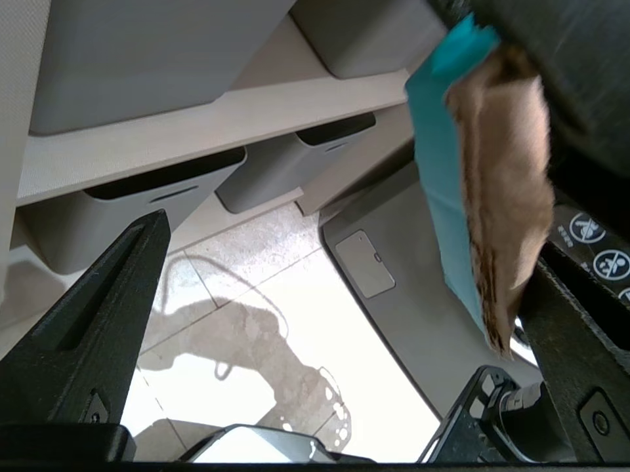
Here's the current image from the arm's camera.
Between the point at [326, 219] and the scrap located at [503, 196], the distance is 1060 mm.
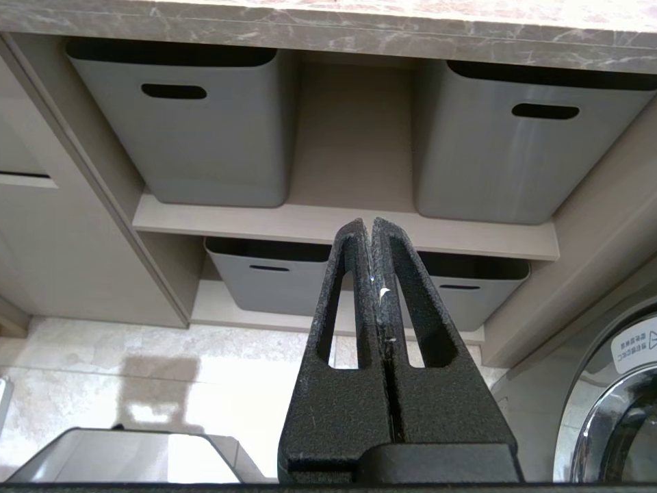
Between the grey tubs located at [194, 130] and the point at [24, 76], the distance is 193 mm.
